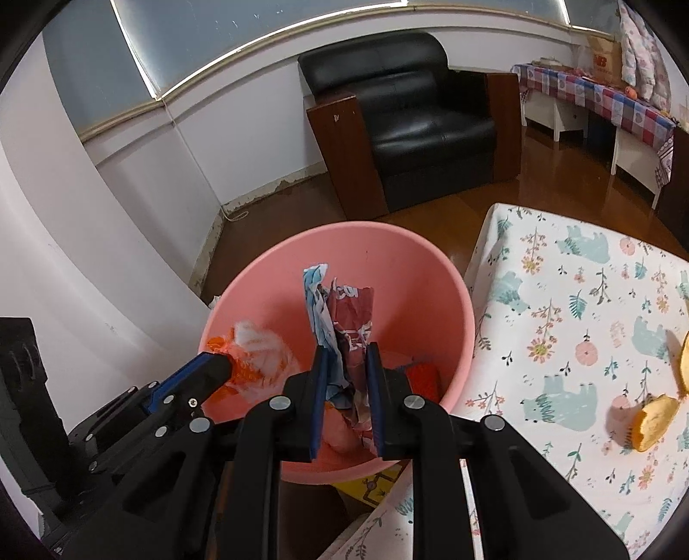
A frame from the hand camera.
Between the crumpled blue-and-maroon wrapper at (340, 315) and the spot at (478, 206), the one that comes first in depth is the crumpled blue-and-maroon wrapper at (340, 315).
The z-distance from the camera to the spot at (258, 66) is 105.9 centimetres.
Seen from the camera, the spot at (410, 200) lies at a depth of 107.4 centimetres.
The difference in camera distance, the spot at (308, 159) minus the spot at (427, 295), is 138.3 centimetres.
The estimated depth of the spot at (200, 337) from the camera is 82.9 centimetres.
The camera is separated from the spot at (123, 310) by 52.2 centimetres.
